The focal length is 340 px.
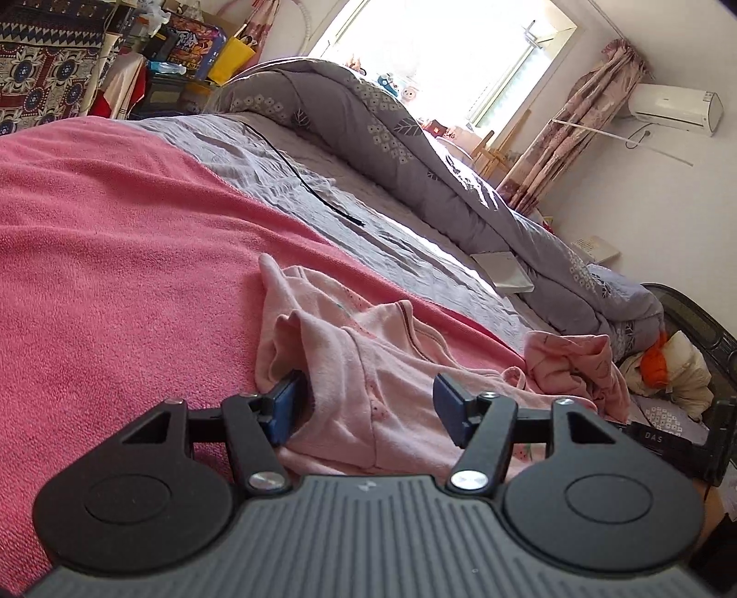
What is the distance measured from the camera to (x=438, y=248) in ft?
2.345

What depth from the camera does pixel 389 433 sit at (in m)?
0.139

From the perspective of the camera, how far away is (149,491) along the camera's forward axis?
0.160 ft

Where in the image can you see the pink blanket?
(115,257)

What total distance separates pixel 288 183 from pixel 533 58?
3.036m

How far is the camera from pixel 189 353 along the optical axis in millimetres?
131

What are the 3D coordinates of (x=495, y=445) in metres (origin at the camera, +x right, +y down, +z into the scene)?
(0.030, 0.035, 0.073)

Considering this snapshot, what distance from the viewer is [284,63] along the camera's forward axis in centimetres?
74.0

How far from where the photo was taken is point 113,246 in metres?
0.135

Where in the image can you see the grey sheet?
(258, 156)

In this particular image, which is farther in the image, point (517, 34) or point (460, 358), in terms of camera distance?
point (517, 34)

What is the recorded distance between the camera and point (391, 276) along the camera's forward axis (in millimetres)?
402

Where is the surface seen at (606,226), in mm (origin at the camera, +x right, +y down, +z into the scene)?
(1564, -487, 1854)

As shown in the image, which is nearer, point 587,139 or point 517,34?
point 587,139

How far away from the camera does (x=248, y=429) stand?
3.18 inches

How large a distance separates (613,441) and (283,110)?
2.921 ft

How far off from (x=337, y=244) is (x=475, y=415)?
301 millimetres

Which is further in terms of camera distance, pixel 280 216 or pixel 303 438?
pixel 280 216

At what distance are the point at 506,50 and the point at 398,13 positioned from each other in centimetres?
100.7
